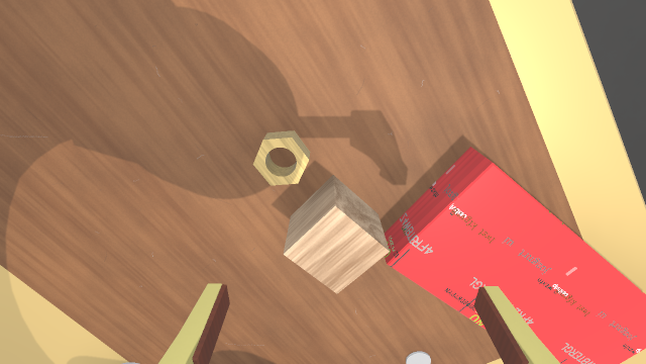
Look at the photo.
Looking down from my wrist, is the nut off to my left?
A. No
B. Yes

B

Left or right of the claw is the box at (520, 258)?
A. right
B. left

A

Give the along-axis distance from the fingertip plane to the nut.
A. 6.9 cm
B. 1.7 cm
C. 3.4 cm
D. 13.9 cm

A

Give me the in-plane correction for aiming the gripper at the coin.
A. 6.1 cm to the left; 13.6 cm up
B. 6.1 cm to the left; 13.6 cm down
C. 6.1 cm to the right; 13.6 cm up
D. 6.1 cm to the right; 13.6 cm down

D

In the gripper frame, how far must I translate up or down so I'm aligned with the nut?
A. 2.0 cm up
B. 2.0 cm down

A

Give the two-axis move, ignoring depth, that centers the gripper on the spot at (546, 106).
A. 10.6 cm to the right; 5.4 cm down
B. 10.6 cm to the left; 5.4 cm down
C. 10.6 cm to the left; 5.4 cm up
D. 10.6 cm to the right; 5.4 cm up

D

remaining end effector advance to the block at (335, 236)?
A. 3.8 cm
B. 2.1 cm
C. 1.2 cm
D. 6.8 cm

A

Are the gripper fingertips closer than 20 cm to the spot at (588, 251)?
A. Yes
B. No

A

